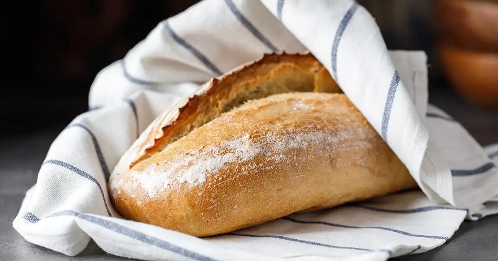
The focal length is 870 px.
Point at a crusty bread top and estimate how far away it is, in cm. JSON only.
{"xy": [254, 142], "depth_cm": 61.5}
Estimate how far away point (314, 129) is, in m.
0.638
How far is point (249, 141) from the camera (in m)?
0.615
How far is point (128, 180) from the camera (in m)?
0.620
